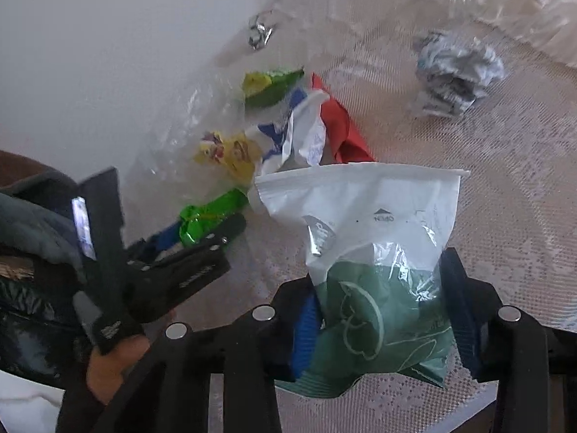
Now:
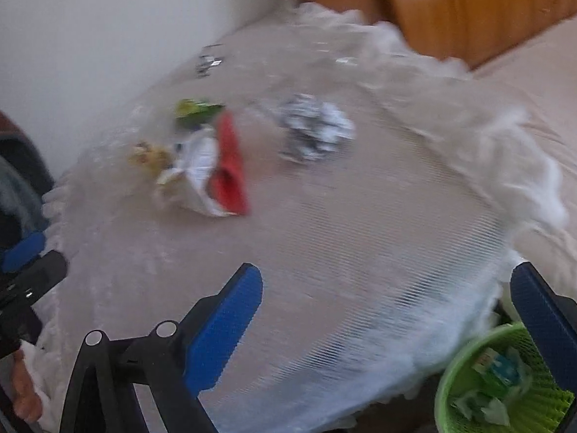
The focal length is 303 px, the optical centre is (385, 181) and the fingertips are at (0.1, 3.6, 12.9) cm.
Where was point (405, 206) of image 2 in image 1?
out of view
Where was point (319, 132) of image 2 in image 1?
[474, 73]
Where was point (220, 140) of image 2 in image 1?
[323, 108]
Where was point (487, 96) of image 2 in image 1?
out of view
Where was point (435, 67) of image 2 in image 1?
out of view
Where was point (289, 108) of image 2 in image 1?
[430, 48]
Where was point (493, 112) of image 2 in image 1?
out of view
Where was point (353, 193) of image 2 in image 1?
[529, 144]
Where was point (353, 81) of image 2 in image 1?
[469, 17]
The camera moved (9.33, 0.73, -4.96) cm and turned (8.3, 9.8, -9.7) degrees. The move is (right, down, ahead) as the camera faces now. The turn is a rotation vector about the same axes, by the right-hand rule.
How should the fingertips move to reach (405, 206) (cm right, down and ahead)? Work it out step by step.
Same point in image 1: out of view, so can't triangulate
Depth by eye: about 24.1 cm
Right of the camera = (x - centre x) * depth / focal length = (405 - 385) * 24.1 / 303 = 1.6 cm
Down from the camera = (y - centre y) * depth / focal length = (206 - 181) * 24.1 / 303 = 2.0 cm
From the fingertips = (right, down, depth) - fingertips = (1.6, 2.0, 24.1) - (0.1, 3.6, 12.9) = (1.5, -1.6, 11.2) cm
Is that point where the fingertips would close? no
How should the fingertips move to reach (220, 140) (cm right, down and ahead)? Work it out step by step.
Same point in image 1: (323, 108)
Lens distortion: too large to triangulate
Depth by eye: about 30.1 cm
Right of the camera: about -18.5 cm
Down from the camera: about -4.6 cm
From the fingertips = (right, down, depth) - fingertips = (-18.5, -4.6, 30.1) - (0.1, 3.6, 12.9) = (-18.6, -8.2, 17.2) cm
Is that point where the fingertips would close? no
